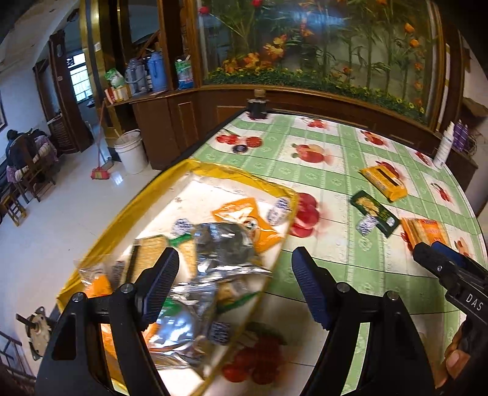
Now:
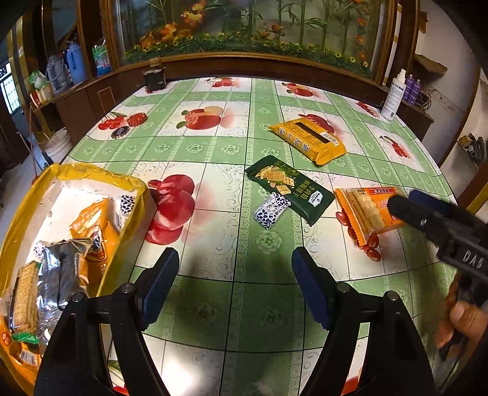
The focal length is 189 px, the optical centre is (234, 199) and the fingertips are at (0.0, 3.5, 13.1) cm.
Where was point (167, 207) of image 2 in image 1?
[301, 213]
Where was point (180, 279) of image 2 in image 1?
[315, 260]
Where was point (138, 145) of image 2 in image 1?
[263, 164]
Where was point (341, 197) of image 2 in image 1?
[404, 223]
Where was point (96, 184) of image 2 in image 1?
[239, 186]
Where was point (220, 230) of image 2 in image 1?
[337, 233]
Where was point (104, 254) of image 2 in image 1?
[255, 237]
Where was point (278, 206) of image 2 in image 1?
[370, 223]
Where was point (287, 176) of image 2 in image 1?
[374, 205]
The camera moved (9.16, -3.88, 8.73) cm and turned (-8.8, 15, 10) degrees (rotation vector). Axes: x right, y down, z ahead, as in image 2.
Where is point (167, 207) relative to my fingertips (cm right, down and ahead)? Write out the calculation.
Same point in image 1: (301, 213)
Lens distortion: too large to triangulate
Depth by eye ~ 18.3 cm
Right of the camera ~ -6.8 cm
Down from the camera ~ 0.7 cm
Offset = (right, down, depth) - fingertips = (-6.8, 0.7, 18.3) - (0.0, 3.5, 13.1) = (-6.8, -2.8, 5.2) cm
If I closed now, would that point be between the fingertips? no
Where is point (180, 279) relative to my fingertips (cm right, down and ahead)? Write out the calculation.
Same point in image 1: (315, 260)
Lens distortion: too large to triangulate
Depth by eye ~ 14.0 cm
Right of the camera ~ -4.4 cm
Down from the camera ~ 6.5 cm
Offset = (right, down, depth) - fingertips = (-4.4, 6.5, 14.0) - (0.0, 3.5, 13.1) = (-4.4, 3.0, 0.9) cm
If I closed now, would that point be between the fingertips? no
